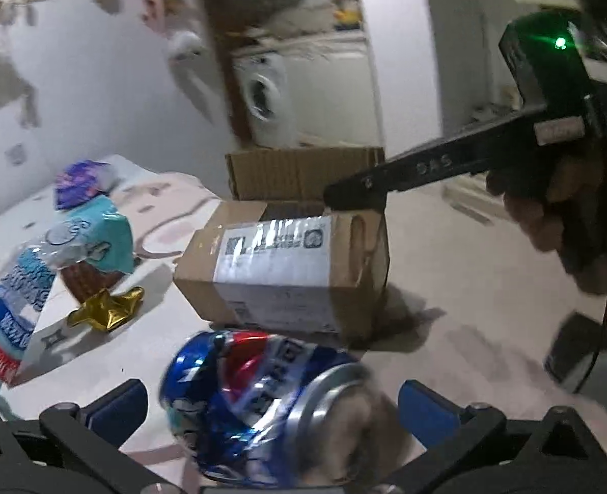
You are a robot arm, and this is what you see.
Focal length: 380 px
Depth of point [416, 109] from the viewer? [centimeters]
185.3 cm
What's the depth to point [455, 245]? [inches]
63.0 in
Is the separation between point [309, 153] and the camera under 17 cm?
no
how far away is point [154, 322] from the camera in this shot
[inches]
11.5 in
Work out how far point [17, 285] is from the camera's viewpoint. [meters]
0.248 m
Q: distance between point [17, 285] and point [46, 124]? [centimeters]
86.6 cm
